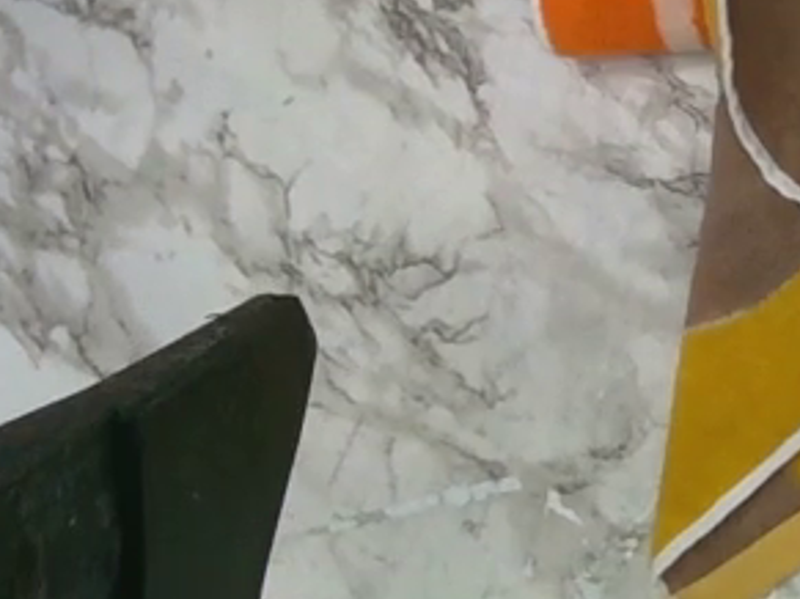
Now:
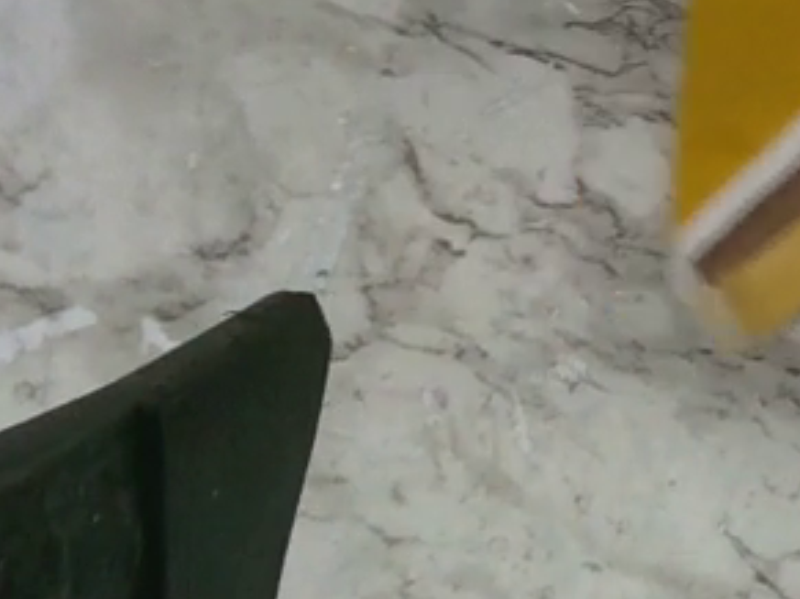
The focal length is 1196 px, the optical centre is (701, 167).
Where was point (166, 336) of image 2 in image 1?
[559, 504]
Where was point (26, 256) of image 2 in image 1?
[489, 440]
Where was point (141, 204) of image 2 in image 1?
[564, 417]
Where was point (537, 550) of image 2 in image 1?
out of view
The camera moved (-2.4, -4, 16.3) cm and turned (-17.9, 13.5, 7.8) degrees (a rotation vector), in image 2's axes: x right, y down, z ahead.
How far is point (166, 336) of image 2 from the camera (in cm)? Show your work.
In image 1: (559, 504)
Lens distortion: small
Without the rotation = (559, 504) rotated by (17.9, -13.5, -7.8) degrees = (294, 164)
Shift in y = 164 − 336 = -172 px
Pixels from centre = 164 − 167 = -3 px
Depth = (focal length × move down − pixels from centre × move ahead) ÷ shift = (1196 × (-4) − (-3) × 16.3) ÷ (-172) = (-4784 − (-48.9)) ÷ (-172) = -4735.1 ÷ (-172) = 27.5 cm
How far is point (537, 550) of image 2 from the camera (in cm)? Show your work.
In image 1: out of view, so can't triangulate
Depth ≈ 27.4 cm
